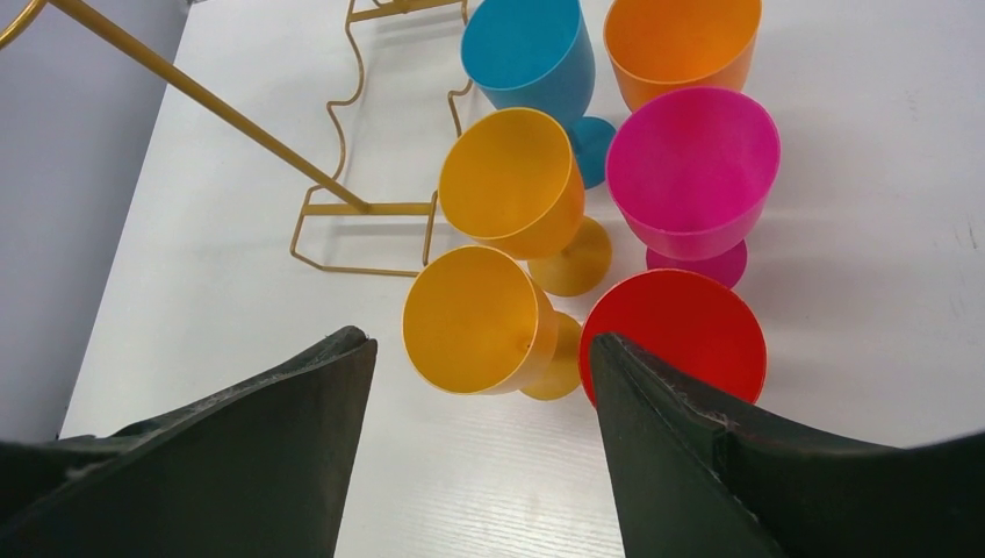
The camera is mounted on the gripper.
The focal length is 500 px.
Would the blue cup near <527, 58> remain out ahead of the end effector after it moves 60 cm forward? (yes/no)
No

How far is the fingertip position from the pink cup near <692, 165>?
Approx. 23 cm

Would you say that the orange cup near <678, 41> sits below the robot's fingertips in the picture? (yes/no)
No

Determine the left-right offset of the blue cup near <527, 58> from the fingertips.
3 cm to the right

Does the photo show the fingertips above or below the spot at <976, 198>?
Below

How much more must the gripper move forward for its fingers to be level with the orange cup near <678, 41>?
Approx. 23 cm

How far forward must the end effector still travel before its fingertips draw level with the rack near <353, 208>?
Approx. 27 cm

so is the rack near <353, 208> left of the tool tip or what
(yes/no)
Yes

